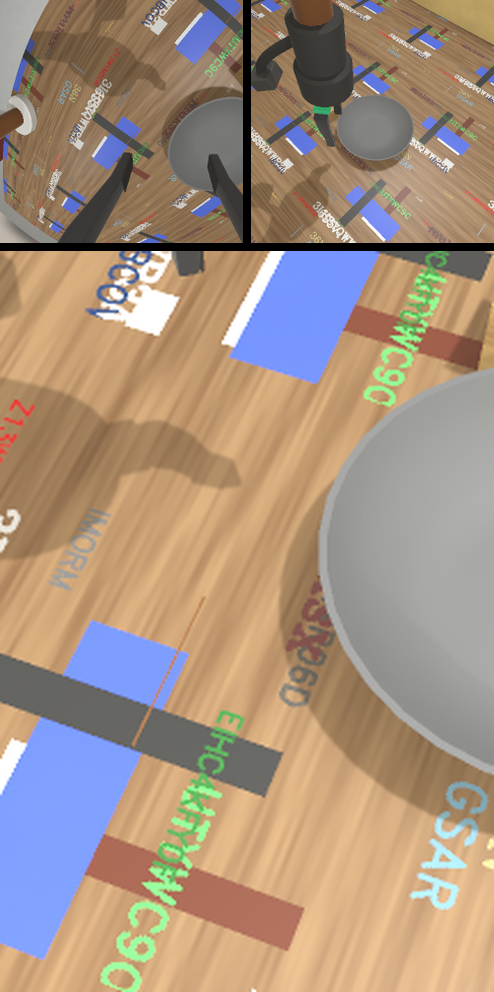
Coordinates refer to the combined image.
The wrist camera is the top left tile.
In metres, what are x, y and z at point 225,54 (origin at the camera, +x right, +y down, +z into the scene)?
(0.152, -0.099, 0.205)

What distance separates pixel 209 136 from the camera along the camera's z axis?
10.24 inches

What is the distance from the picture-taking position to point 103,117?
303 mm

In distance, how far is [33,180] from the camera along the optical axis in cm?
46.3

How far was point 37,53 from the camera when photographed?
0.965 ft

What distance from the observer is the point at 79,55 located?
10.65 inches

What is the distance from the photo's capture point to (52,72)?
29.8 centimetres

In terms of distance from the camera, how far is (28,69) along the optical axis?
12.32 inches

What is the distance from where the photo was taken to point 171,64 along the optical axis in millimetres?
236

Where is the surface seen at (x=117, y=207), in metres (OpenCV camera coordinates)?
(-0.023, 0.220, 0.404)

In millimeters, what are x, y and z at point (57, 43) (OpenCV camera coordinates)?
(-123, -131, 274)

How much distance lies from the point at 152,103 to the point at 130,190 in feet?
0.681

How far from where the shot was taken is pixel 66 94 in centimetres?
30.7
